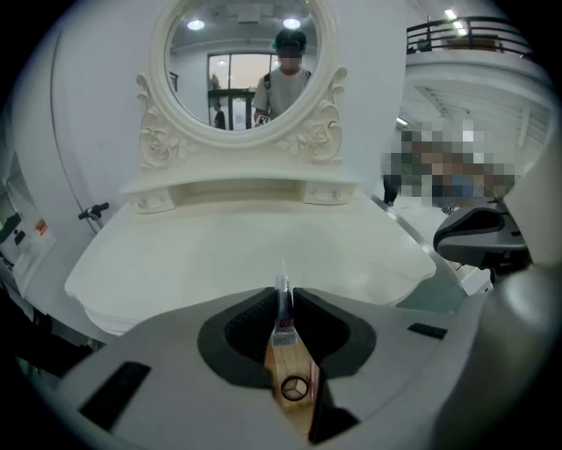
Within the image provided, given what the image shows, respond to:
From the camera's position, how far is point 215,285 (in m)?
0.18

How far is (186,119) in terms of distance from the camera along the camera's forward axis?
0.27 metres

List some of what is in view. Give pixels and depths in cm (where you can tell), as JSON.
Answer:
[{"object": "drawer floor", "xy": [279, 364]}, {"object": "oval mirror", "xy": [249, 70]}, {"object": "slim tube", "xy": [284, 312], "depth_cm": 9.5}]

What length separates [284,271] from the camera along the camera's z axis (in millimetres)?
217

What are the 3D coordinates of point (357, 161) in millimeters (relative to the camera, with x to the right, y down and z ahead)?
(311, -252, 479)

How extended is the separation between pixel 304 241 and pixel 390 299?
0.20 metres

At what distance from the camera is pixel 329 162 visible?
0.43 meters

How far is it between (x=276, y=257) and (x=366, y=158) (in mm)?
553

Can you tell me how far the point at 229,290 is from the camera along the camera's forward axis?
7.19 inches

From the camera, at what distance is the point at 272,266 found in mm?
222

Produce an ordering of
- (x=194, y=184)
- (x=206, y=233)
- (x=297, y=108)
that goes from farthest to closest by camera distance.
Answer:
(x=194, y=184), (x=297, y=108), (x=206, y=233)

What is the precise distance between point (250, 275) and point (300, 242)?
0.396 feet

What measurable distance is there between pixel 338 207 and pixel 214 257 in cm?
36.1

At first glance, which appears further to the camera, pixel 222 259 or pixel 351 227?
pixel 351 227

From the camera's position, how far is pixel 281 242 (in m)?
0.27

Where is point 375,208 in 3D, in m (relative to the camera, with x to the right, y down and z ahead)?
(0.331, -0.047, 0.416)

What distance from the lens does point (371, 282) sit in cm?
20.7

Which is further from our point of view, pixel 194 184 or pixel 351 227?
pixel 194 184
